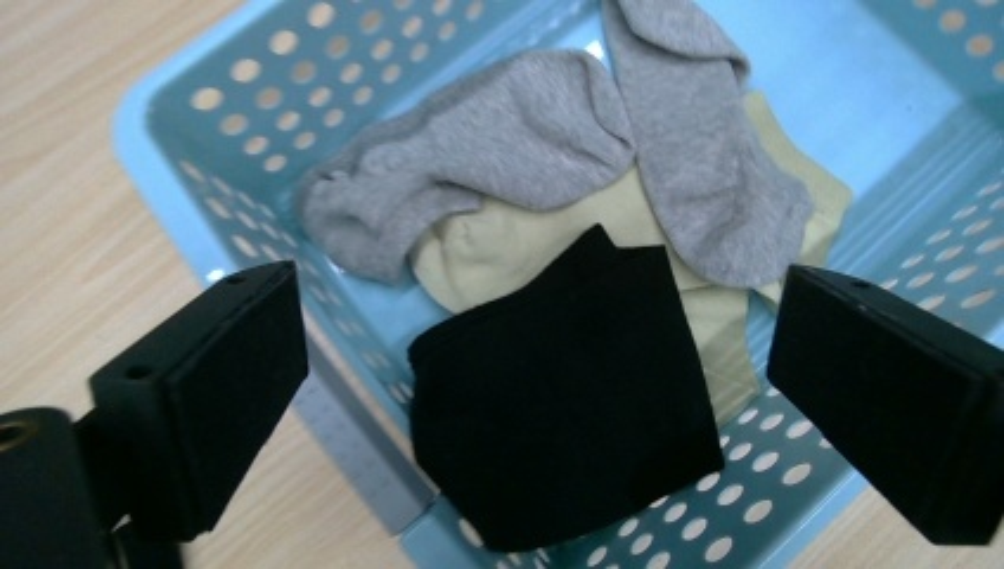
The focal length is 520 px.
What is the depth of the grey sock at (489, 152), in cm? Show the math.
Real span: about 14.3 cm
Edges: (309, 231), (619, 96)
Apparent span = sqrt((619 - 309)^2 + (231 - 96)^2) = 338 px
Depth = focal length * real span / apparent span = 520 * 14.3 / 338 = 22.0 cm
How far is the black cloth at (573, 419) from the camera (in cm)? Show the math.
Real span: about 8.9 cm
Edges: (509, 294), (623, 515)
Apparent span = sqrt((623 - 509)^2 + (515 - 294)^2) = 249 px
Depth = focal length * real span / apparent span = 520 * 8.9 / 249 = 18.6 cm
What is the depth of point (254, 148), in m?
0.192
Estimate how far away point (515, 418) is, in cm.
17.2
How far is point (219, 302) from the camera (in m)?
0.078
